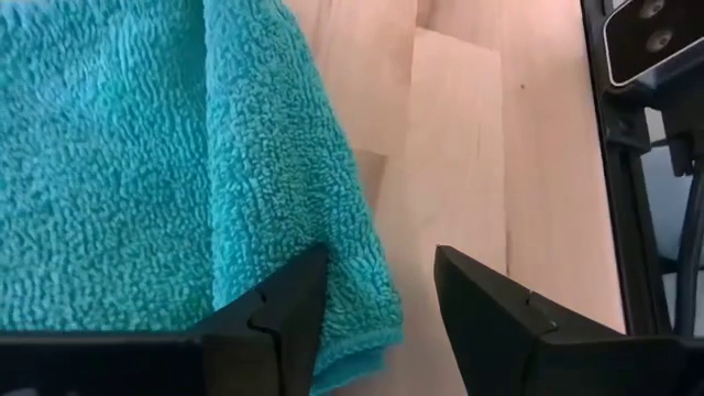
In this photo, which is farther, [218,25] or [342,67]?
[342,67]

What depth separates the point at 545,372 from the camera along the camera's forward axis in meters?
0.06

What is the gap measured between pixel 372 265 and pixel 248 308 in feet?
0.15

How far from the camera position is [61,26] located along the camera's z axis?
4.24 inches

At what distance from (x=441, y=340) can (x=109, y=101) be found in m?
0.13

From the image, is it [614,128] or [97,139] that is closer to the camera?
[97,139]

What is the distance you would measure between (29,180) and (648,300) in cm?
20.9

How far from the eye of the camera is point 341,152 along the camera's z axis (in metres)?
0.11

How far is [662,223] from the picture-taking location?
0.14 meters

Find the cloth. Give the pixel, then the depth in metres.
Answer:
[166, 165], 0.106 metres

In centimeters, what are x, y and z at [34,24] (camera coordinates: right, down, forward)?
(-9.6, -5.3, 10.6)

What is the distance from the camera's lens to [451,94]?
0.468ft

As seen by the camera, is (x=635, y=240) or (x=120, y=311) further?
(x=635, y=240)

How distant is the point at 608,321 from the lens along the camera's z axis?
127 mm

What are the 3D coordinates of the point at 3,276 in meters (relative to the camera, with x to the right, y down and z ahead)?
(-0.090, 0.019, 0.090)

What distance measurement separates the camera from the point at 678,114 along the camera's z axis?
14.4 cm

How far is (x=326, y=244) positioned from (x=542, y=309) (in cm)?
5.7

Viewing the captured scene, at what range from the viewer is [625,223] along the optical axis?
0.463 ft
